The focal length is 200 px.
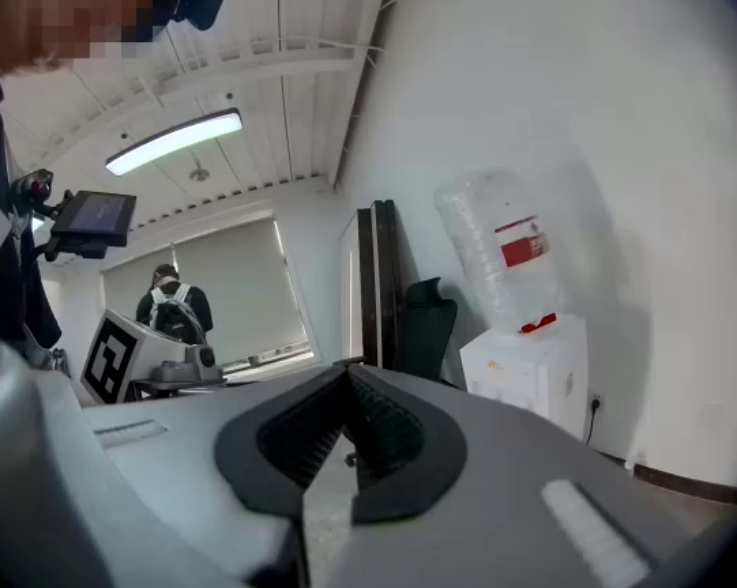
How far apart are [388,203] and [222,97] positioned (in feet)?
5.24

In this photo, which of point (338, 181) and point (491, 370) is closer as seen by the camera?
point (491, 370)

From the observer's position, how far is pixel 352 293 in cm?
177.8

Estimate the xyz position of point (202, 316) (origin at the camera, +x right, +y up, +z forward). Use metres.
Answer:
(-1.030, -0.170, 1.070)

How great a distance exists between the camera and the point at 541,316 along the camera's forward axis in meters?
0.42

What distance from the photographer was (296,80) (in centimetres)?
104.4

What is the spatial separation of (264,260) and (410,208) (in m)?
2.08

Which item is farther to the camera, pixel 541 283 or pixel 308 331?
pixel 308 331

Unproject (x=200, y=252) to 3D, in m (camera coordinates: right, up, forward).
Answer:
(-2.321, 0.519, 2.303)

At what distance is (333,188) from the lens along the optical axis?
261.7 cm

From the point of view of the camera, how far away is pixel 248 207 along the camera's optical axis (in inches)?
91.58

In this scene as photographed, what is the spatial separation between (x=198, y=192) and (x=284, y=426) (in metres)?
3.01

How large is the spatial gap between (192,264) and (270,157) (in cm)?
183.2

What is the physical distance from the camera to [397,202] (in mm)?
1481

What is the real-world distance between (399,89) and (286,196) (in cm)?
200.2

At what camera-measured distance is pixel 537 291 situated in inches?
16.55

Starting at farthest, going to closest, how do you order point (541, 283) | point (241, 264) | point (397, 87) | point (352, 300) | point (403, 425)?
point (241, 264) > point (352, 300) > point (397, 87) > point (541, 283) > point (403, 425)

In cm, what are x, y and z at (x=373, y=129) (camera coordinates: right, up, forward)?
(6.9, 137.7, 142.0)

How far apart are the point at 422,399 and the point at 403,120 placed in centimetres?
154.6

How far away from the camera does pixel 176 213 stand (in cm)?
201.7

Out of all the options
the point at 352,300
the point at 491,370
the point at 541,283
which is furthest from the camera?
the point at 352,300

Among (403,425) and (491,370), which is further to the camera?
(491,370)

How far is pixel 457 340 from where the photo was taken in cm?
131.7
